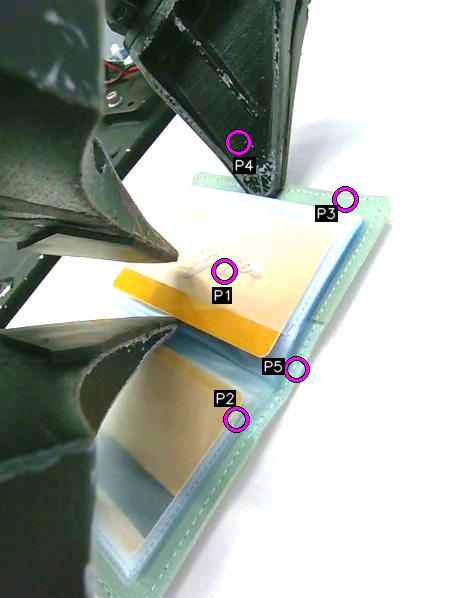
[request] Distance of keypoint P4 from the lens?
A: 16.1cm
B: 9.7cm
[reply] A
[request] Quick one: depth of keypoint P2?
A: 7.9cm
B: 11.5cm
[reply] B
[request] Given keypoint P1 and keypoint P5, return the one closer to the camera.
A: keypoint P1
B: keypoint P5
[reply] B
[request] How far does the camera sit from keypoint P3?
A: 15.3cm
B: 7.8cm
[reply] A
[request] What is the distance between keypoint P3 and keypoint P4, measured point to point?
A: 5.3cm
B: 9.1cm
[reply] A
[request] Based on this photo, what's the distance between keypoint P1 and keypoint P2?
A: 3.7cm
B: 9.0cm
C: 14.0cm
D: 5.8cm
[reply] D
